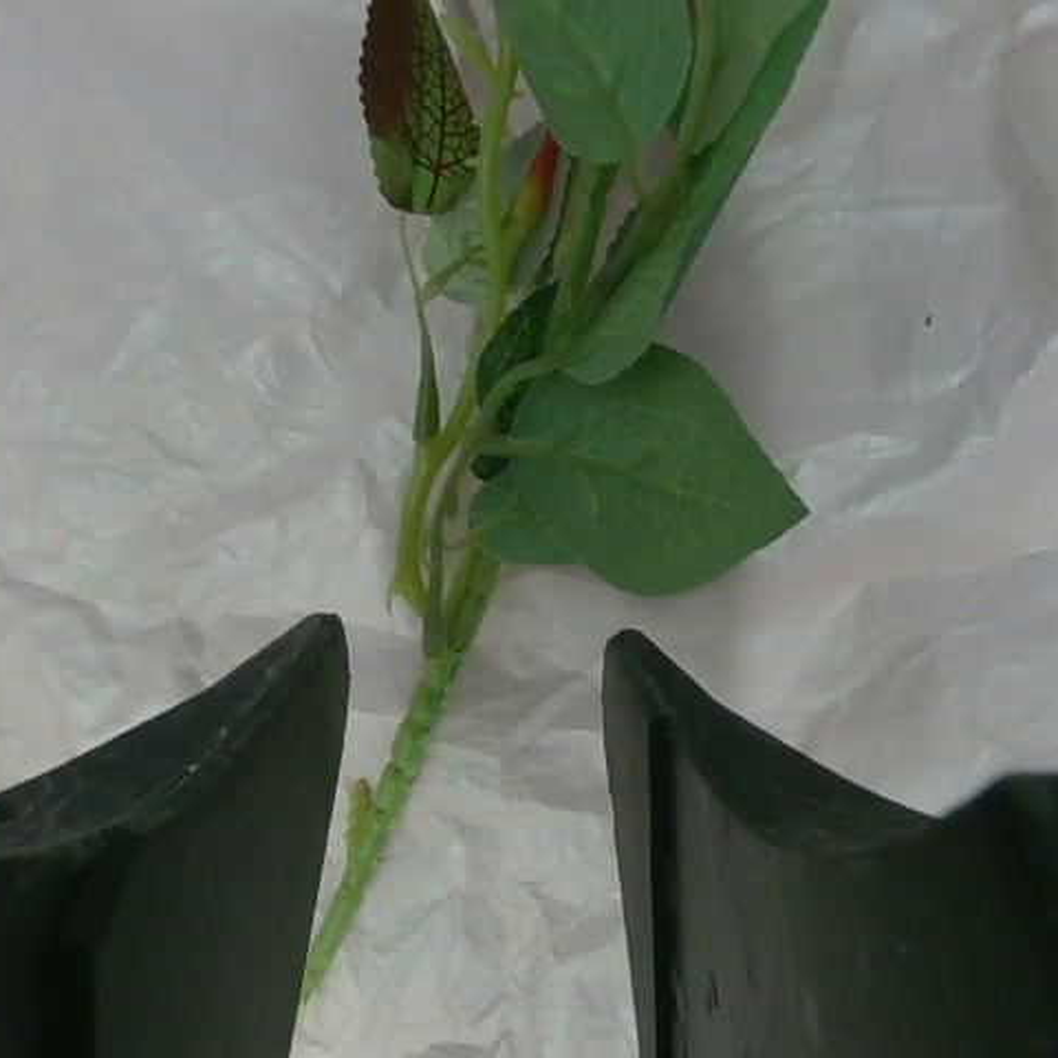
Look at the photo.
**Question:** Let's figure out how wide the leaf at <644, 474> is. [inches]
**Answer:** My estimate is 1.2 inches.

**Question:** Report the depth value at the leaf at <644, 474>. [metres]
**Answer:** Estimated at 0.121 metres.

